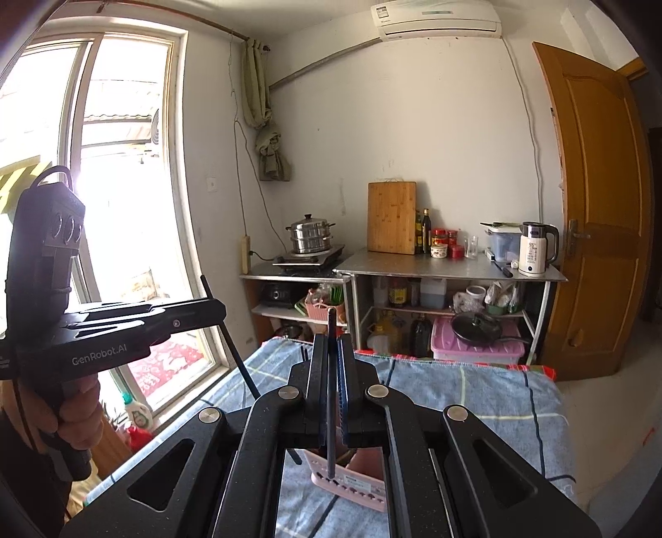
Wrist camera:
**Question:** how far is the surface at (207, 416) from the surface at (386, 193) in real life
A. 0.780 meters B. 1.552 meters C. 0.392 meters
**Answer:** B. 1.552 meters

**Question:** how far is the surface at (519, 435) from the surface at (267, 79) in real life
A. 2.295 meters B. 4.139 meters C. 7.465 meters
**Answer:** A. 2.295 meters

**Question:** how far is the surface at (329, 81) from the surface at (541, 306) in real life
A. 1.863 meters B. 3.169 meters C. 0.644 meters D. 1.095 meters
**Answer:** A. 1.863 meters

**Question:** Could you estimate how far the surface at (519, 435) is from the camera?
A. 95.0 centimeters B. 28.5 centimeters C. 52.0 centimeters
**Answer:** B. 28.5 centimeters

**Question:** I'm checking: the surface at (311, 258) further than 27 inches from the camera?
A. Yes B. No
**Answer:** A. Yes

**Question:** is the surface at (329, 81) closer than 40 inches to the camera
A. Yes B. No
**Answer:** B. No

